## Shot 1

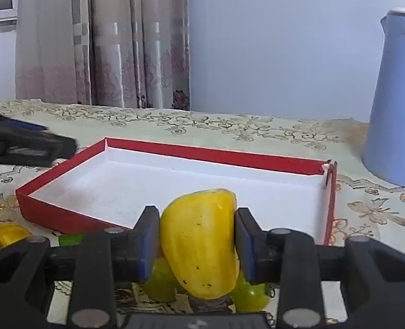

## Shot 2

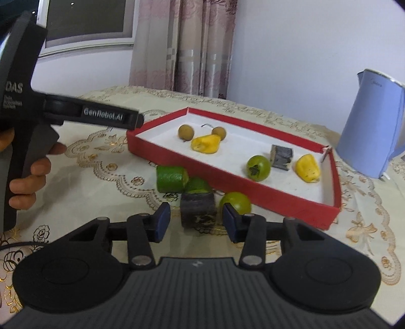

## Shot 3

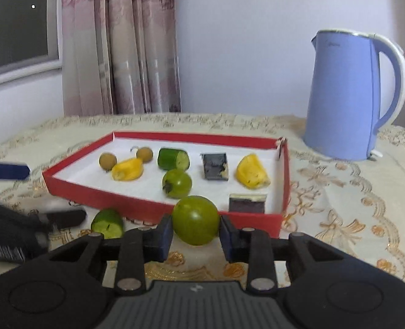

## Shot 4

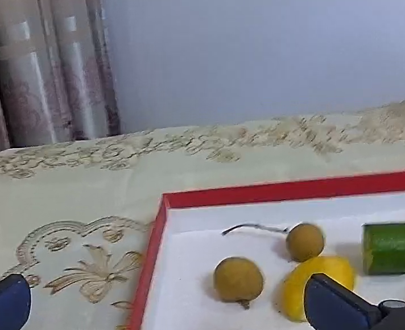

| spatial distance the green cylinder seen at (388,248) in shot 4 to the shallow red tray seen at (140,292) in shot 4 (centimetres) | 16 |
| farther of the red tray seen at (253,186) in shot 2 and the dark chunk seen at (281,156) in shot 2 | dark chunk |
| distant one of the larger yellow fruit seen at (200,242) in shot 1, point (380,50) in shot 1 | point (380,50) in shot 1 |
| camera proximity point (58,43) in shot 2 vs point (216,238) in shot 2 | point (216,238) in shot 2 |
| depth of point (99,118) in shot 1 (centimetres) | 71 |
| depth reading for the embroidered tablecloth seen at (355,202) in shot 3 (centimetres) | 24 |
